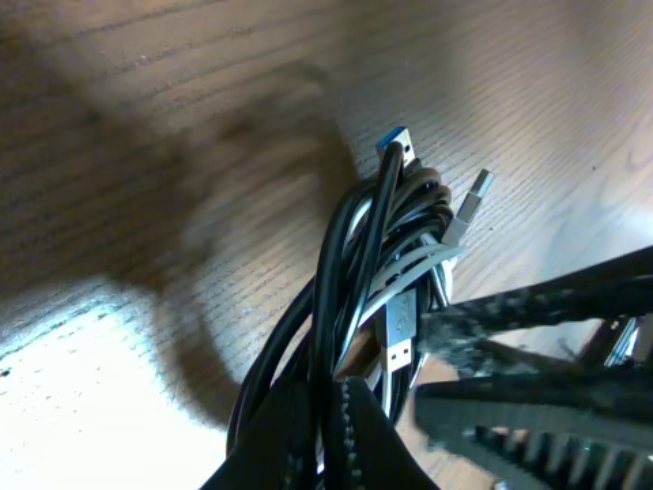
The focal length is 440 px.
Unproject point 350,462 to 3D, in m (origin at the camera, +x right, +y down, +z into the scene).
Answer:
(0.003, 0.032, 0.064)

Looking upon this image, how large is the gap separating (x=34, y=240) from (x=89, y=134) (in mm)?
25

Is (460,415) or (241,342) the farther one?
(241,342)

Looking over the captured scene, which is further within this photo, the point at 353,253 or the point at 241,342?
the point at 241,342

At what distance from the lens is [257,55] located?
4.51 inches

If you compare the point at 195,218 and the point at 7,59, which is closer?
the point at 7,59

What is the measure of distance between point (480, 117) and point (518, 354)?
0.114 m

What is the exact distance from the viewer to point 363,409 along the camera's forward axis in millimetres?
77

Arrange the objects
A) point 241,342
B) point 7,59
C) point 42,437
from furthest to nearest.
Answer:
point 241,342 → point 42,437 → point 7,59

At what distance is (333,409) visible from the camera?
0.081 metres

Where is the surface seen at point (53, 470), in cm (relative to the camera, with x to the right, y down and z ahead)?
(-6.5, 5.4, 10.4)

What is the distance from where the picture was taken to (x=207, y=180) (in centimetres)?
11.3

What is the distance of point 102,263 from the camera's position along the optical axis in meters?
0.100

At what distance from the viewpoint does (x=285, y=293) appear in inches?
5.61

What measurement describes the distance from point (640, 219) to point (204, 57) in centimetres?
55.3

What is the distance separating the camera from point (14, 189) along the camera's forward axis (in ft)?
0.278

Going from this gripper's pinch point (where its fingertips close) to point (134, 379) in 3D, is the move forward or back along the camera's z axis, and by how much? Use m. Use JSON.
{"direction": "forward", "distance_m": 0.017}

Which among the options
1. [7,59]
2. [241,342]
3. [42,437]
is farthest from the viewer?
[241,342]

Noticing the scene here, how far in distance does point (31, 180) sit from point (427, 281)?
0.118 meters

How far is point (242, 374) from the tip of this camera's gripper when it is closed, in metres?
0.050

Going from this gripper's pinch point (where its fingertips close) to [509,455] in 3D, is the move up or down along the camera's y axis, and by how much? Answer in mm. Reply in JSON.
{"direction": "down", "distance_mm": 19}

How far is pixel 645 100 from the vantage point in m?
0.392

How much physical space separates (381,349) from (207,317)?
0.209 ft

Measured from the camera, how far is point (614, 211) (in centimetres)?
41.4

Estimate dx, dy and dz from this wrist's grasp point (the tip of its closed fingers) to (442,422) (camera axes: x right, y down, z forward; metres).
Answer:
(0.031, 0.010, 0.015)

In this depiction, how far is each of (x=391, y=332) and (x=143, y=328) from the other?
8.0 cm

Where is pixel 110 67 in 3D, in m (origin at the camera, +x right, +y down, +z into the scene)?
(-0.045, -0.037, 0.091)
